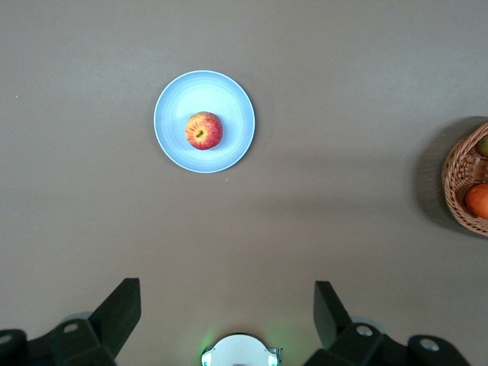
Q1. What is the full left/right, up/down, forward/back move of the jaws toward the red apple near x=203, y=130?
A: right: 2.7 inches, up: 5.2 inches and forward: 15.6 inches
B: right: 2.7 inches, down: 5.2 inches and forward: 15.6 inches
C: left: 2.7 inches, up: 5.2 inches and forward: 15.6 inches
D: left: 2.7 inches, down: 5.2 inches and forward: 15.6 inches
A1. C

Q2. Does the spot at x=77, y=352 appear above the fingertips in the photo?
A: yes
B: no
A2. B

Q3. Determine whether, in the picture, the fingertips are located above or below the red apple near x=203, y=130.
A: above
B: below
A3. B

